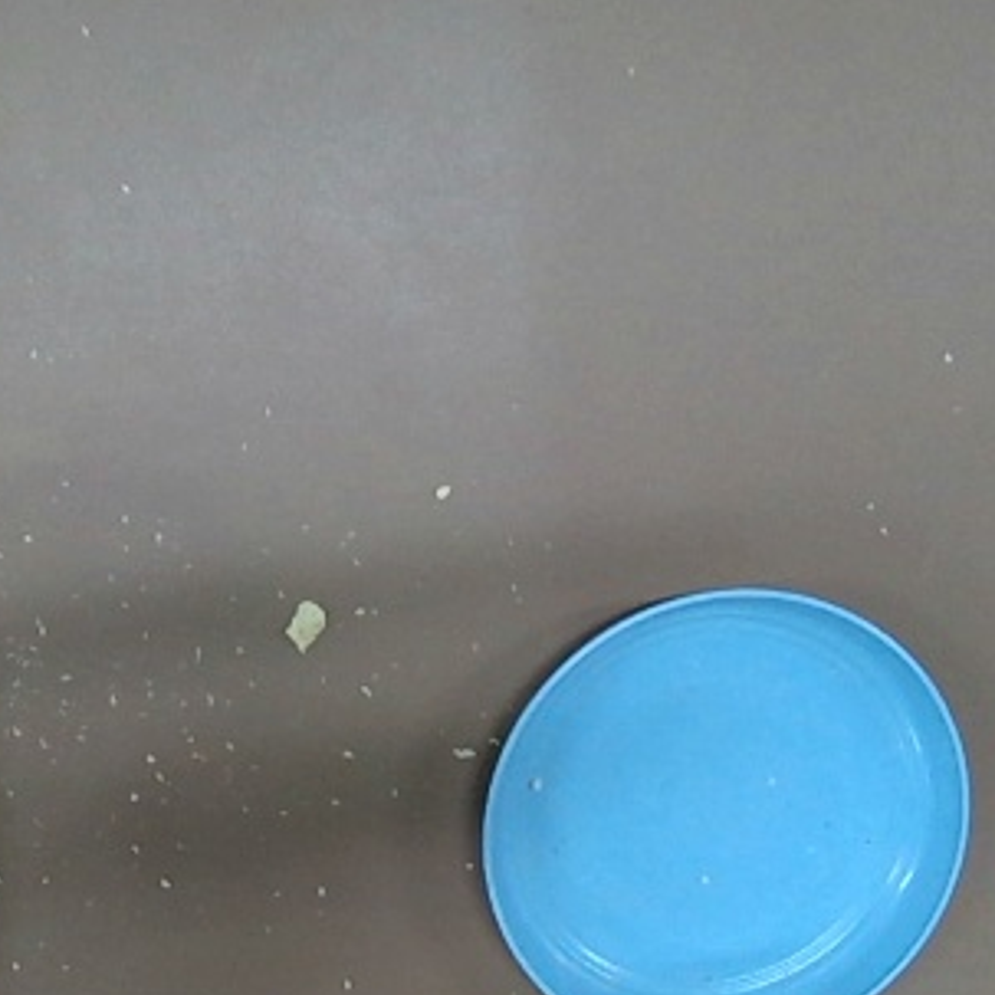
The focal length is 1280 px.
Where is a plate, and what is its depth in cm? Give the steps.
Location: (730, 793)
Opposite edges: (565, 662), (886, 982)
Size in pixels = √((886 − 565)² + (982 − 662)²) = 453 px
Physical size ≈ 19.4 cm
Distance = focal length × physical size / size in pixels = 1280 × 19.4 / 453 = 54.8 cm
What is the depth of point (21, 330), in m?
0.481
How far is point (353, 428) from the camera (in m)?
0.494
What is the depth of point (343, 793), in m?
0.524
